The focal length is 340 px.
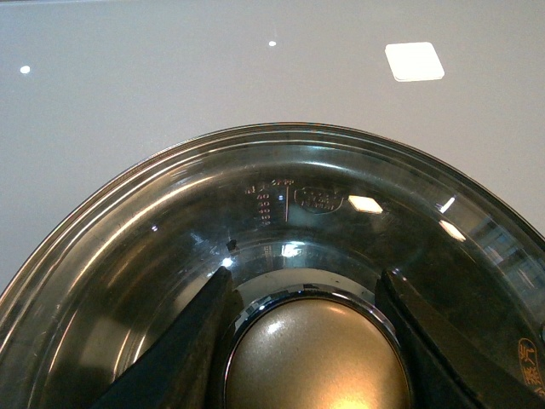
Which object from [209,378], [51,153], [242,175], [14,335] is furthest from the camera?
[51,153]

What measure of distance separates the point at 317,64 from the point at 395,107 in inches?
4.30

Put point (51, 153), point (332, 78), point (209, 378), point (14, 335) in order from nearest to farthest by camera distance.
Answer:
point (209, 378) < point (14, 335) < point (51, 153) < point (332, 78)

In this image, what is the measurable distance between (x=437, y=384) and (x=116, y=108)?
403mm

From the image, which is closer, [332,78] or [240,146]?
[240,146]

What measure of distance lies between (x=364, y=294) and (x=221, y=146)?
0.114 meters

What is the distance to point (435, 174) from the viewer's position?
17.0 cm

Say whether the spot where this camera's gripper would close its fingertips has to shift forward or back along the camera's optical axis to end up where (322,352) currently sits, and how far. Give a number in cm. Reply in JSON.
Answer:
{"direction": "back", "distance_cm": 2.5}

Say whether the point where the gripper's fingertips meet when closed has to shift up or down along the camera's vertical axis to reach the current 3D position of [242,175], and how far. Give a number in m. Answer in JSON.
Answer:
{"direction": "up", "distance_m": 0.038}

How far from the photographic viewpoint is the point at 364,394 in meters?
0.074

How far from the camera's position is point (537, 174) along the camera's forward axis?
0.336 meters

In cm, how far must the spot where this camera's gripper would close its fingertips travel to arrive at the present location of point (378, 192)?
8.7

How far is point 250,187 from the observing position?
6.62 inches

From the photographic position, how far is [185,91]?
1.281 feet

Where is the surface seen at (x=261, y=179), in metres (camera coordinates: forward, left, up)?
(0.168, 0.005, 0.015)

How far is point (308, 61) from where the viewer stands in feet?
1.356

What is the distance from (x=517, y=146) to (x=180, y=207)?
361mm

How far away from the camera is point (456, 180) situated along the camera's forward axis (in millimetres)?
166

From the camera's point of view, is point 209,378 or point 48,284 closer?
point 209,378

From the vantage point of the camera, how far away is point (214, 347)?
7.3cm

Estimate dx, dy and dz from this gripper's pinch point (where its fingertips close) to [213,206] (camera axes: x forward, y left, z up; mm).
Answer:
(67, 38, 23)

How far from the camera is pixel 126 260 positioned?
159mm

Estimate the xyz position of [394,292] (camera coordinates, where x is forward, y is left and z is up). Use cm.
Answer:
(8.6, -3.1, -2.1)

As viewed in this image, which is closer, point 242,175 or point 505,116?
point 242,175

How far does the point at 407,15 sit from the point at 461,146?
22.2 cm

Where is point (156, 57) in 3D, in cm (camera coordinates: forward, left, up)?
(41.8, 14.3, 18.8)

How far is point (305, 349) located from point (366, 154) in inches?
4.92
